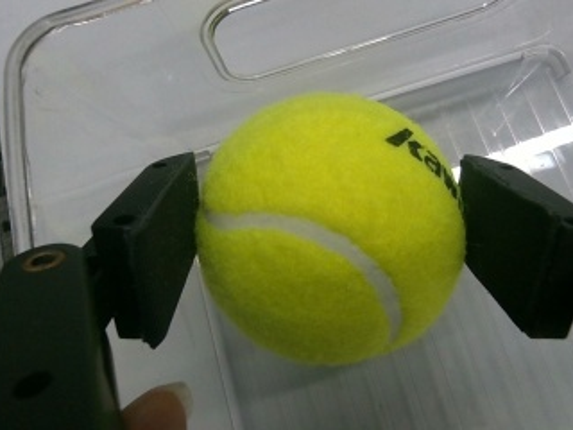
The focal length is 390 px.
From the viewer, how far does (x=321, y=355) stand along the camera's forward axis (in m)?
0.08

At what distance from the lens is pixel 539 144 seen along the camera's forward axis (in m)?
0.13

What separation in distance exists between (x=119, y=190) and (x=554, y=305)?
14.1cm

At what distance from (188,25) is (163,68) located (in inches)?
0.85

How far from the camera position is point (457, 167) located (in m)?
0.14

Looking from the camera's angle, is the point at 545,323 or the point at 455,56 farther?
the point at 455,56

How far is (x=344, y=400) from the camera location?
0.409 ft

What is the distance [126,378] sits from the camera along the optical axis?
0.435ft

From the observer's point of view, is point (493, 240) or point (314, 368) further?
point (314, 368)

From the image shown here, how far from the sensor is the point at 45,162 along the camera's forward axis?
0.521 feet

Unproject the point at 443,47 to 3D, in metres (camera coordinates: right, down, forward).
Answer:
(0.060, -0.064, 0.146)

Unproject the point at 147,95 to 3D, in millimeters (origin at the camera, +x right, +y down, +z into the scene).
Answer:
(-56, -48, 158)

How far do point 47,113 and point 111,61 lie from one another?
0.03 meters

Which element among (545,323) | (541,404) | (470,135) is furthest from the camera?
(470,135)

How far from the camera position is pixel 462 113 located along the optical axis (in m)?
0.14

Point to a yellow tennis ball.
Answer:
(317, 269)

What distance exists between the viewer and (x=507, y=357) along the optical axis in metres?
0.12

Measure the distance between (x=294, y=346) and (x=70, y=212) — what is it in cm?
11.6
